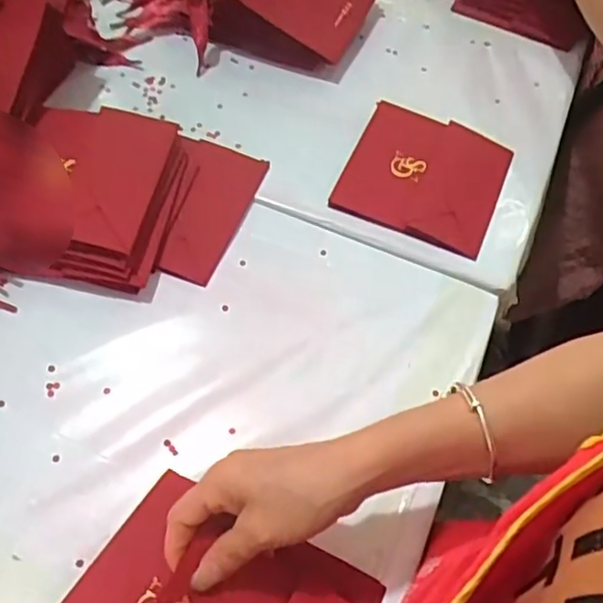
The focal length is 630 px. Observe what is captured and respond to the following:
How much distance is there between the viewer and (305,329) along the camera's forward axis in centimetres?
51.8

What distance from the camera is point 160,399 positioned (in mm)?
480

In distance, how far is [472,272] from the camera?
1.809 ft

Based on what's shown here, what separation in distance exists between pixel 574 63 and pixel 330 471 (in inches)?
22.38

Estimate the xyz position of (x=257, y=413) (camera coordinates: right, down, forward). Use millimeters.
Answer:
(-34, 85, 480)

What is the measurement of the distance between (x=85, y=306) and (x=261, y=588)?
0.266 m

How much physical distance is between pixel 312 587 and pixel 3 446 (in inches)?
9.57

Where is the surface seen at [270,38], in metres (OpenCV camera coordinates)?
(-0.032, -0.268, 0.643)

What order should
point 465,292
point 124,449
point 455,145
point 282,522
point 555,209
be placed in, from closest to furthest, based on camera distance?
point 282,522, point 124,449, point 465,292, point 455,145, point 555,209

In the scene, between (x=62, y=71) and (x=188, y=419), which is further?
(x=62, y=71)

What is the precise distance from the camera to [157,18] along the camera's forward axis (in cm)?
67.9

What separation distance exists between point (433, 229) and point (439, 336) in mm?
99

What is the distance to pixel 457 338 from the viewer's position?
0.520m

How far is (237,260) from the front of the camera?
1.793 ft

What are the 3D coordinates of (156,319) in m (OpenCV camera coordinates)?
(-0.118, 0.014, 0.514)

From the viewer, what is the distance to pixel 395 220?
0.563 metres

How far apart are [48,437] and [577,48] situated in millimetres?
652

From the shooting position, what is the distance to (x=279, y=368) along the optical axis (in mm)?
499

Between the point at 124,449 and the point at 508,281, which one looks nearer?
the point at 124,449

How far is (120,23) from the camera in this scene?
0.683 metres

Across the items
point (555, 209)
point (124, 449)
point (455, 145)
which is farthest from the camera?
point (555, 209)

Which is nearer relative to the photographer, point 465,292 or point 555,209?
point 465,292

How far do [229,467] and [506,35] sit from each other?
1.958ft
